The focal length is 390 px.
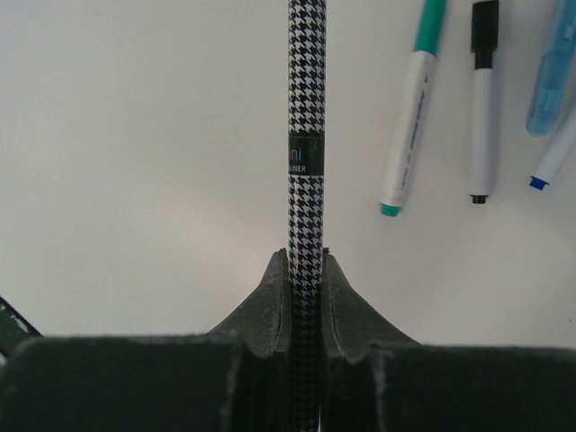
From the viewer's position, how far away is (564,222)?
0.637 feet

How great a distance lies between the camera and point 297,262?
106mm

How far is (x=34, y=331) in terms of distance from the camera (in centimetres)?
37.2

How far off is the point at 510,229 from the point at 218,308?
0.201 m

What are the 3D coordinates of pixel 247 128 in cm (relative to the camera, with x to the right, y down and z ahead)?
(-2.6, -5.8, 26.0)

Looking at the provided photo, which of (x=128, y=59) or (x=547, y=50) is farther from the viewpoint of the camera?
(x=128, y=59)

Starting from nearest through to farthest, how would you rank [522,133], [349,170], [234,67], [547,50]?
[547,50], [522,133], [349,170], [234,67]

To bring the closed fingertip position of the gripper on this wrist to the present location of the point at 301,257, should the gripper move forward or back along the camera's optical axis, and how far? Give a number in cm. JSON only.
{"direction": "back", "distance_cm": 4.4}

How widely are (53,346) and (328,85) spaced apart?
224 millimetres

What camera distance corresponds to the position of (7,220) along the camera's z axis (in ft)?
1.203

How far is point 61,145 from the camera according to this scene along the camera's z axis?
32.9 cm

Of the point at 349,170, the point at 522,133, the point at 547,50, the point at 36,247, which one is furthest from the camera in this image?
the point at 36,247

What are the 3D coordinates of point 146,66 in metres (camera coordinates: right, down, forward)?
(-0.102, -0.109, 0.287)

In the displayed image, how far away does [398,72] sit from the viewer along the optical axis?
0.218 m

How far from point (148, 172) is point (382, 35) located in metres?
0.190

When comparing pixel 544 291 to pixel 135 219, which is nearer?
pixel 544 291

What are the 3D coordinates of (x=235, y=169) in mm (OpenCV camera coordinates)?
(-35, -32, 268)

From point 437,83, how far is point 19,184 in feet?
1.163

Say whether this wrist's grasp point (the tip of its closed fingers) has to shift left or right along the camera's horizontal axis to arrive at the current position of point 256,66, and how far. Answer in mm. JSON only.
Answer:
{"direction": "left", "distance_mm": 28}

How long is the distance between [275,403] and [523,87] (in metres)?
0.209

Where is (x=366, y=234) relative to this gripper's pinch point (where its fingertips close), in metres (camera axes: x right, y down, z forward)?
(0.041, -0.006, 0.088)

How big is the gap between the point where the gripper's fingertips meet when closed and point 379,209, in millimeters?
98

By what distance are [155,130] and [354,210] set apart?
15.9 centimetres

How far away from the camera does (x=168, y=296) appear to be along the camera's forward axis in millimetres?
304

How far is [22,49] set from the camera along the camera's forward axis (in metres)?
0.333

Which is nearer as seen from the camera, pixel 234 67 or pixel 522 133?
pixel 522 133

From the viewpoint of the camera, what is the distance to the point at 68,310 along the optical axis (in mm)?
349
